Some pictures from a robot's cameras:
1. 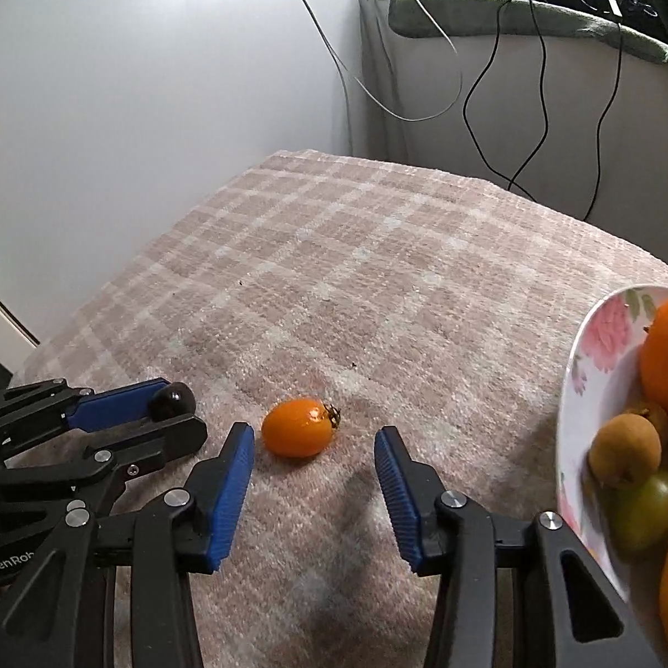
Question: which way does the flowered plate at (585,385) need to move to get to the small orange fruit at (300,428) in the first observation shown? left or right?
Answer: left

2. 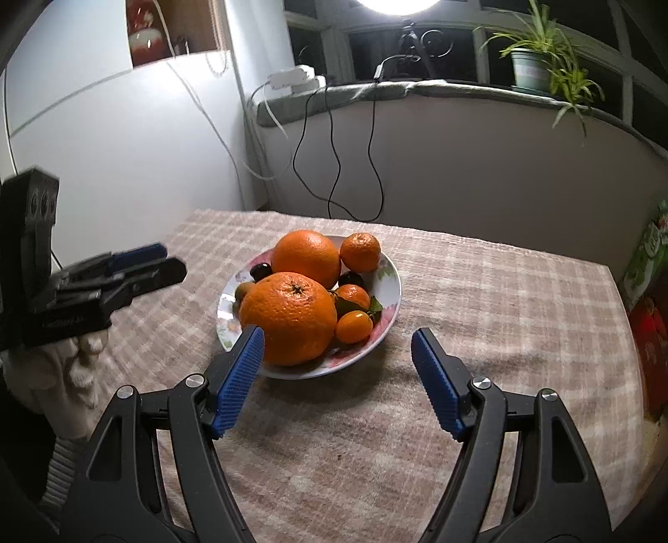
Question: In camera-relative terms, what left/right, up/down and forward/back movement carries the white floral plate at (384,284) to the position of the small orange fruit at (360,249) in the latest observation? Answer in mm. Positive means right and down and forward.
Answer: [-22, -32, -2]

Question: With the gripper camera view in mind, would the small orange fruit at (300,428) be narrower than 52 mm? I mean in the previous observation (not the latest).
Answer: yes

